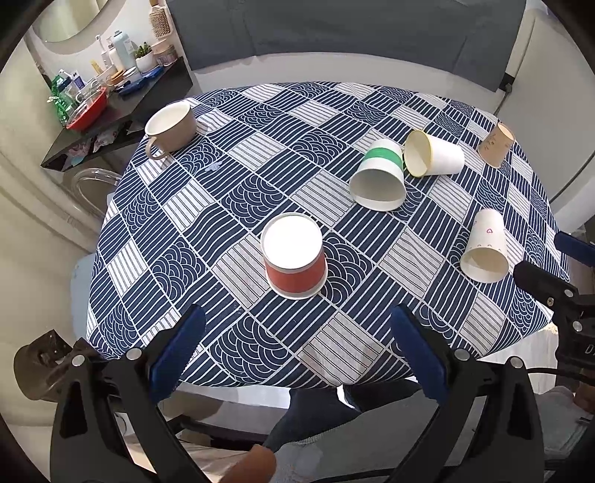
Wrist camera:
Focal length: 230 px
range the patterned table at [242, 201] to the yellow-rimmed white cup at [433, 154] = 11.3 in.
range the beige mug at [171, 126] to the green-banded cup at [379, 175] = 13.5 in.
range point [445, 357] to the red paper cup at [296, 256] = 5.5 in.
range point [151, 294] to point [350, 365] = 10.9 in.
